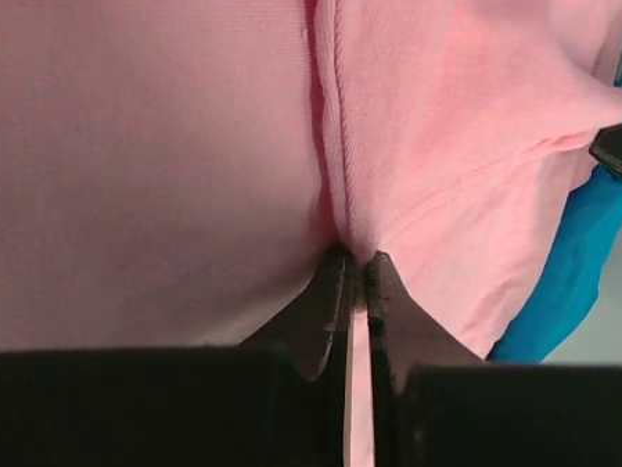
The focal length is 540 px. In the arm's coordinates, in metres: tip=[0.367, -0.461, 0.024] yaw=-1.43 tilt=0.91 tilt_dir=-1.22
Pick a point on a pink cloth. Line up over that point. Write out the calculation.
Pink cloth: pixel (208, 68)
Spot straight below the gripper: (358, 259)
Error right in the picture ≈ -0.034 m
Error up in the picture ≈ 0.071 m
Picture right, in the arm's axes = (cos(yaw), sin(yaw)) = (cos(-1.43), sin(-1.43)) = (0.140, -0.990)
Picture up, in the arm's axes = (-sin(yaw), cos(yaw)) = (0.990, 0.140)
Move = error right × picture right + error up × picture up = -0.034 × (0.140, -0.990) + 0.071 × (0.990, 0.140) = (0.066, 0.044) m
Goal = tip + move = (0.367, -0.461) + (0.066, 0.044) = (0.433, -0.417) m
Distance to move = √(0.066² + 0.044²) = 0.079 m
Lined up already (within 0.02 m)? 0.079 ≥ 0.02, so no
